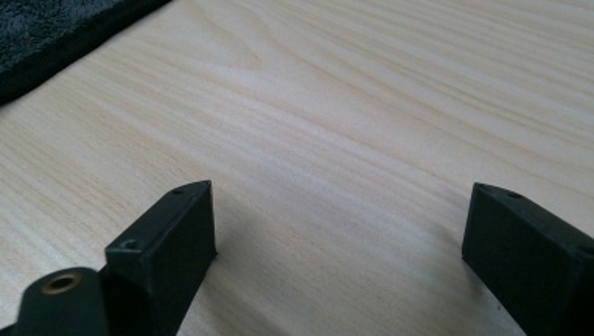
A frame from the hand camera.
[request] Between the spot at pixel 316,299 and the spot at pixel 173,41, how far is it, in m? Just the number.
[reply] 0.128
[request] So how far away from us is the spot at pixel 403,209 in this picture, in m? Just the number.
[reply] 0.110
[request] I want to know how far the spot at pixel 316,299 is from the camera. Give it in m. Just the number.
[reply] 0.096
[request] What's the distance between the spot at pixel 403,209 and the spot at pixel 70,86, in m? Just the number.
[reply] 0.141
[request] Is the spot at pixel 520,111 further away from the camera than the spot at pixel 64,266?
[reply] yes
